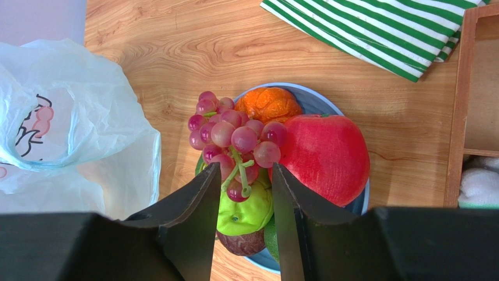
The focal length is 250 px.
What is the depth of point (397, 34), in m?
0.207
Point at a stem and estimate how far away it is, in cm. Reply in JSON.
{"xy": [234, 173], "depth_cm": 17.0}
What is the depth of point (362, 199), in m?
0.208
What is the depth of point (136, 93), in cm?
49.5
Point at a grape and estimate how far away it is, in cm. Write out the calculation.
Pixel: (234, 137)
Opposite edges: (235, 130), (253, 148)
Size in pixels = √((253 − 235)² + (148 − 130)²) = 25 px
Actual size ≈ 1.7 cm
Distance = focal length × actual size / size in pixels = 250 × 1.7 / 25 = 17.0 cm
